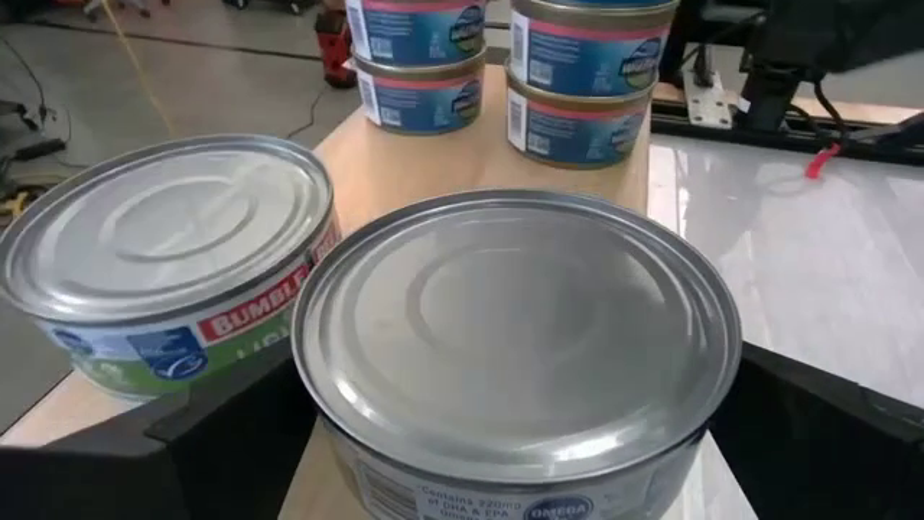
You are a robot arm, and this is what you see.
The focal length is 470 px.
### how far do my fingers have to go to hit the green label, each way
[A] 10.5 centimetres to the right; 1.7 centimetres down; 1.2 centimetres forward [B] 10.5 centimetres to the left; 1.7 centimetres down; 1.2 centimetres forward
B

### you're the gripper. is the silver-topped tin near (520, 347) less than 1 centimetre from your fingertips?
[A] No [B] Yes
A

